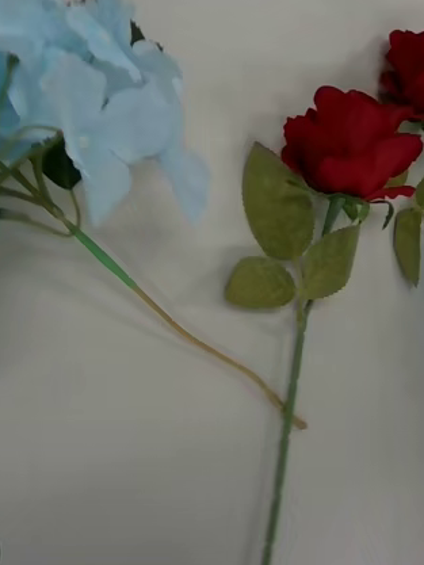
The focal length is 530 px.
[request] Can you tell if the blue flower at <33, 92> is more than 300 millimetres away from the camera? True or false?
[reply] false
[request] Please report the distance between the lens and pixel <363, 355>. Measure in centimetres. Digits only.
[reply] 38.1
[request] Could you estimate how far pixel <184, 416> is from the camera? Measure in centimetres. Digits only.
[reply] 31.1
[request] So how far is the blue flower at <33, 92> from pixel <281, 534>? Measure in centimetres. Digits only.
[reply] 29.9
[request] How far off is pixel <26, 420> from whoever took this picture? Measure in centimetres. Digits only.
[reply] 26.8
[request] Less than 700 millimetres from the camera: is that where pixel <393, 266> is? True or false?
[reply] true
